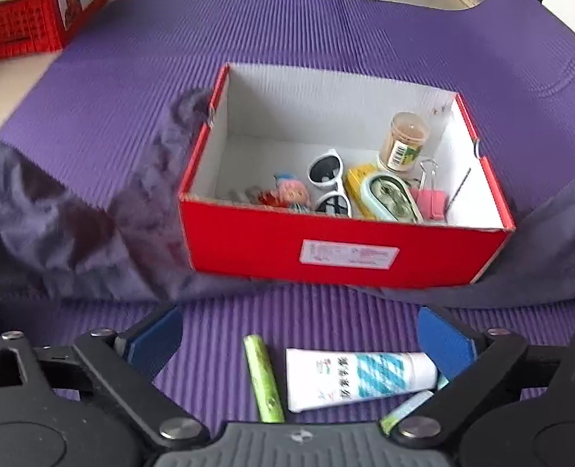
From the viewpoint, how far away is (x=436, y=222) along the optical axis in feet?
1.502

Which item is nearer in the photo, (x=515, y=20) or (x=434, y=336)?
(x=434, y=336)

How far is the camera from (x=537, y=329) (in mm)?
377

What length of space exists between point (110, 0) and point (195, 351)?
1058mm

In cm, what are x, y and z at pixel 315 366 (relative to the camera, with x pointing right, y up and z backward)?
(2.3, -11.3, -33.3)

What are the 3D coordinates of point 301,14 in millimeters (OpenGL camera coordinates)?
(31, 516, -868)

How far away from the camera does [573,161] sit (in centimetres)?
57.5

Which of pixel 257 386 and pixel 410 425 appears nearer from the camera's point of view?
pixel 410 425

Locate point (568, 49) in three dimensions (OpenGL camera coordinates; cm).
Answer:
(60.9, 39.1, -66.0)

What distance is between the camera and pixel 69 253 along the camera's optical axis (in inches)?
13.20

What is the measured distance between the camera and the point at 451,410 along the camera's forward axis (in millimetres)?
65

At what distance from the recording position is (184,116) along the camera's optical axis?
51.9 cm

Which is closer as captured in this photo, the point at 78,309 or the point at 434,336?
the point at 434,336

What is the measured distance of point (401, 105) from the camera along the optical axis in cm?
46.6

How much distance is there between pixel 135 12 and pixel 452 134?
0.827 meters

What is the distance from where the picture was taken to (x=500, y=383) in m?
0.071

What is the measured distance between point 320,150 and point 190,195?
25.0 centimetres

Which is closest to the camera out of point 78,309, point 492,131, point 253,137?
point 78,309

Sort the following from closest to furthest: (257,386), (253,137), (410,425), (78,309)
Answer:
1. (410,425)
2. (257,386)
3. (78,309)
4. (253,137)

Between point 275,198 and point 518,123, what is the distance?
0.500 metres

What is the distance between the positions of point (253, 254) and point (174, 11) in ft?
2.575

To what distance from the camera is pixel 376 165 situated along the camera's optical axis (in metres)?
0.508

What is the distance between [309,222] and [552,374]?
249 mm
